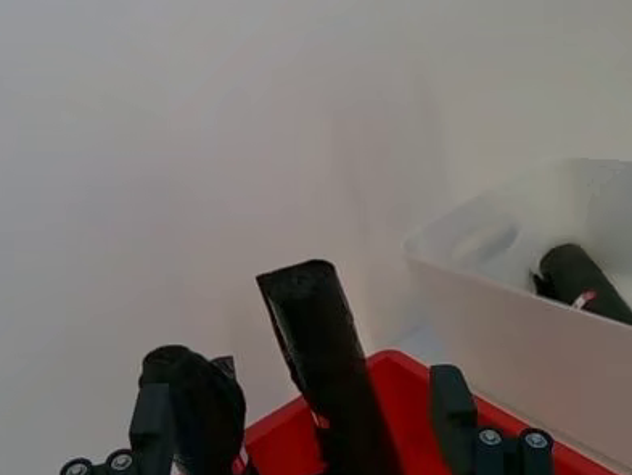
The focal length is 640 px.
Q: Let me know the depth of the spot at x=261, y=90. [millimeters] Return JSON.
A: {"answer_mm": 483}
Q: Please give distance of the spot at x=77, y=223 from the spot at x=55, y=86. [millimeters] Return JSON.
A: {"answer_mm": 95}
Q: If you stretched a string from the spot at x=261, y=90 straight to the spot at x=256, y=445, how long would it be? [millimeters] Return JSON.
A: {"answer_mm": 255}
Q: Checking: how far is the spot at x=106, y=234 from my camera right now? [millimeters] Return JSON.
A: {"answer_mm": 443}
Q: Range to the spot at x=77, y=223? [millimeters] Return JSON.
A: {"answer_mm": 431}
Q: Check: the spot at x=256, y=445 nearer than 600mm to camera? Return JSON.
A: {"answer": true}
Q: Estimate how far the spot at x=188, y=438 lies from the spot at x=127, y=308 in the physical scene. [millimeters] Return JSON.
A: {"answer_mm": 146}
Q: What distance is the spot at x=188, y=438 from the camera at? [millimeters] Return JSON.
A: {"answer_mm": 346}
